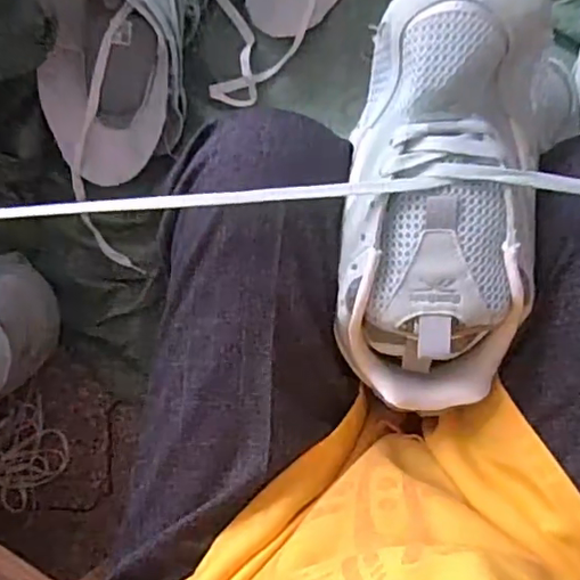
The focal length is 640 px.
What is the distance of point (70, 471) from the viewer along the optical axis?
84.3 centimetres

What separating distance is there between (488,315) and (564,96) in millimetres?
215

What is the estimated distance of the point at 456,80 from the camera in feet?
1.099

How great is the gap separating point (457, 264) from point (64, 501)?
70.7 centimetres

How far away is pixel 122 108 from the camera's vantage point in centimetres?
77.1

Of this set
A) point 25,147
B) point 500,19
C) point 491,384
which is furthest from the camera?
point 25,147

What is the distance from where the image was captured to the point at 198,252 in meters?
0.363

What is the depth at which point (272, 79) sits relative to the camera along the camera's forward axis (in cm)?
80.6

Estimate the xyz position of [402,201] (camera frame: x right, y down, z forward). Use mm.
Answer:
(58, -44, 334)

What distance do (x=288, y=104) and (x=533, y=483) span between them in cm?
59.6

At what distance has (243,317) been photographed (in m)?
0.353

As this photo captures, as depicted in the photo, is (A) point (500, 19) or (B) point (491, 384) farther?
(B) point (491, 384)

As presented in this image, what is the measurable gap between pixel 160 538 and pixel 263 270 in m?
0.165

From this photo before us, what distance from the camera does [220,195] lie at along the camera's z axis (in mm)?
356

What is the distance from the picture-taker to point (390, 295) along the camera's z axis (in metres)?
0.335

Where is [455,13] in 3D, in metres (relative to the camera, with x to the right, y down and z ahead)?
(0.082, -0.136, 0.333)

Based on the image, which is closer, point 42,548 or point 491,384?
point 491,384

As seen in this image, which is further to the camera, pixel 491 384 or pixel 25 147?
pixel 25 147

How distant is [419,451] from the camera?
388mm

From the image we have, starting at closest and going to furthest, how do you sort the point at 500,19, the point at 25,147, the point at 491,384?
the point at 500,19 → the point at 491,384 → the point at 25,147

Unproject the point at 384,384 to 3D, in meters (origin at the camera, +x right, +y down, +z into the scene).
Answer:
(0.055, 0.057, 0.369)

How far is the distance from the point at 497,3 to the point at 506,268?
129 mm

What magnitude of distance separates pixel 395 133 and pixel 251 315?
12.2 cm
